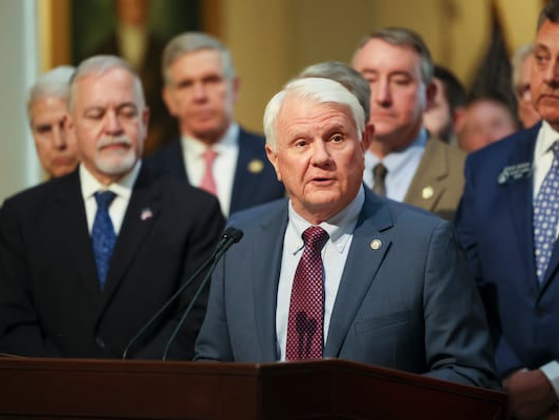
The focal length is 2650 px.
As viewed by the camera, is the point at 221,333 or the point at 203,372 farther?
the point at 221,333

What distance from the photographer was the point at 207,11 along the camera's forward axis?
16.5 metres

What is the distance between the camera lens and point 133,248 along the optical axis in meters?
9.79

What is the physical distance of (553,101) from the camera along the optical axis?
358 inches

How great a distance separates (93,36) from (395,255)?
790cm

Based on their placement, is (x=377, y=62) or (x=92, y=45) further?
(x=92, y=45)

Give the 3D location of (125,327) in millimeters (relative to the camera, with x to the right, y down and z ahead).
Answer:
(-559, 424, 9603)

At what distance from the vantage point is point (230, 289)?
26.9ft

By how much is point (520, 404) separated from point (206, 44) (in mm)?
4851

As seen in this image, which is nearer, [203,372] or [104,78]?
[203,372]

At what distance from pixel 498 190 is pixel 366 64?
1695 millimetres

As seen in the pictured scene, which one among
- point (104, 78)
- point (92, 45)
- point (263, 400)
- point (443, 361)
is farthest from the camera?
point (92, 45)

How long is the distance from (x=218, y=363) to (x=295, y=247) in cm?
199

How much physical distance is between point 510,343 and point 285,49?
826 centimetres

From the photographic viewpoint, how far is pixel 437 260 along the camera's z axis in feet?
25.5

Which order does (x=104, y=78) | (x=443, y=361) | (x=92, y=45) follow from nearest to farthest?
(x=443, y=361) → (x=104, y=78) → (x=92, y=45)

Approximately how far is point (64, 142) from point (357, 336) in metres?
4.23

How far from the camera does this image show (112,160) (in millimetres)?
10142

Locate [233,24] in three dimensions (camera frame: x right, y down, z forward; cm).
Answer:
(-29, -117, 1677)

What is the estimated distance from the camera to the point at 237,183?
1200cm

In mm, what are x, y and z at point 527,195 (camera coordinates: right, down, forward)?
(857, -49, 9170)

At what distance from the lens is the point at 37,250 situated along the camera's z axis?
997 centimetres

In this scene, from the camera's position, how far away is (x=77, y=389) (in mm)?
6415
